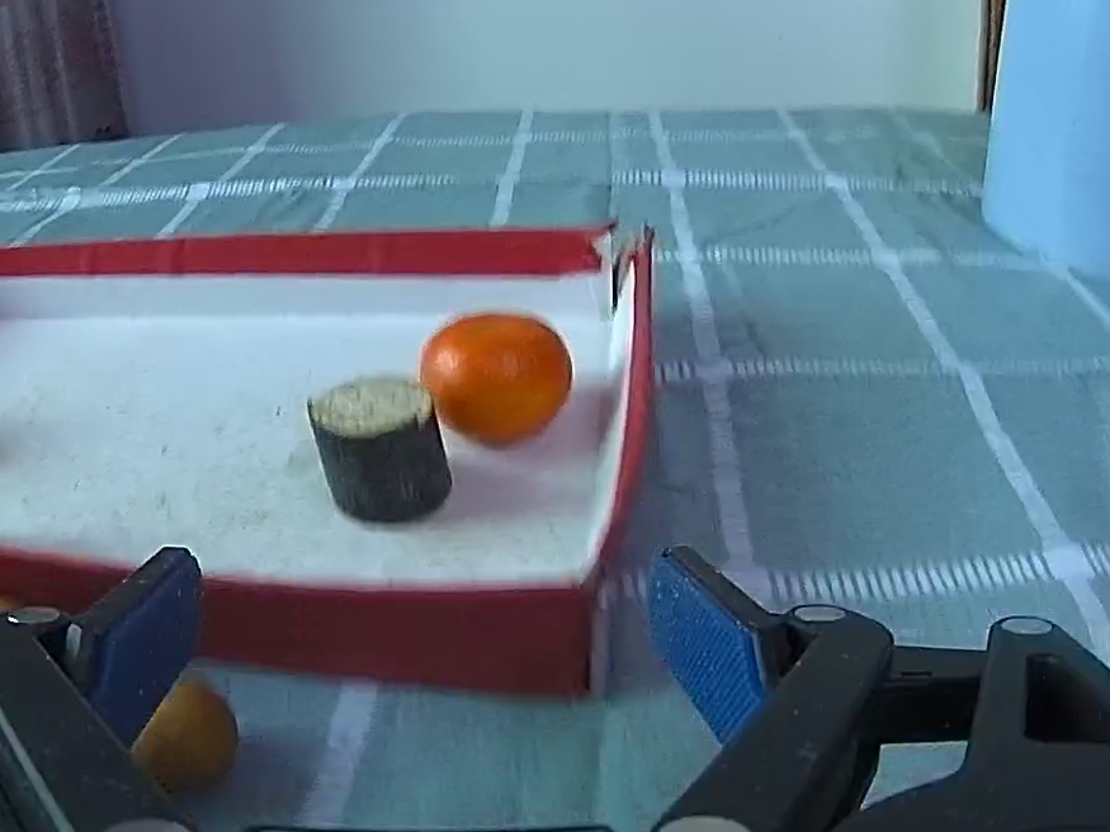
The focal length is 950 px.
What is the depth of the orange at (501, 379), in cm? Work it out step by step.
Physical size ≈ 4.0 cm
Edges: (468, 315), (530, 436)
Size in pixels = √((530 − 468)² + (436 − 315)²) = 136 px
Distance from the camera = focal length × physical size ÷ size in pixels = 950 × 4.0 ÷ 136 = 27.9 cm
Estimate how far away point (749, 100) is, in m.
1.039
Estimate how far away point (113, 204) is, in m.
0.552
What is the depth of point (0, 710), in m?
0.071
